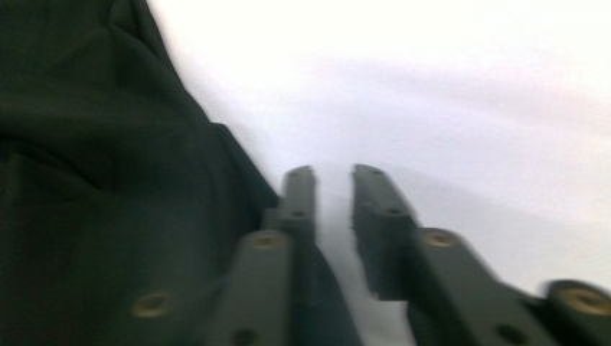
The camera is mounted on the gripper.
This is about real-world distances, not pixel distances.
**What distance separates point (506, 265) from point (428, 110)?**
About 7.6 cm.

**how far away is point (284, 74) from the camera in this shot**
About 17.2 cm.

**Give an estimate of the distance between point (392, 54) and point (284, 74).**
About 5.8 cm.

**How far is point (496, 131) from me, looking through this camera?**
About 14.2 cm.

